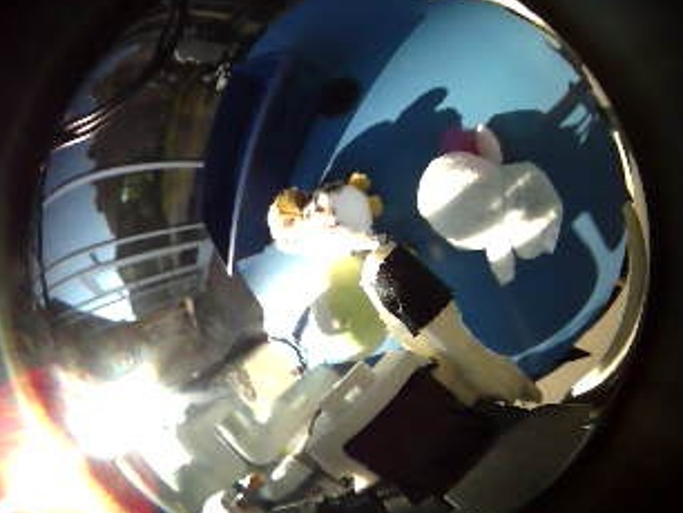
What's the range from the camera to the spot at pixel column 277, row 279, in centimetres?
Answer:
The spot at pixel column 277, row 279 sits about 38.8 centimetres away.
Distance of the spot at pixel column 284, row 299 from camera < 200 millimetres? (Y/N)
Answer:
N.
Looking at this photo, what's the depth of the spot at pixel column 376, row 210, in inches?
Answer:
That's 8.2 inches.
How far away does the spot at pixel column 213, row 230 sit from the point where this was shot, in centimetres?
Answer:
It's about 35.0 centimetres away.
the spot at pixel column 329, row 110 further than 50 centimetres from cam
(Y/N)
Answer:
N.
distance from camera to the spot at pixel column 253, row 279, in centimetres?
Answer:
Around 46.3 centimetres.
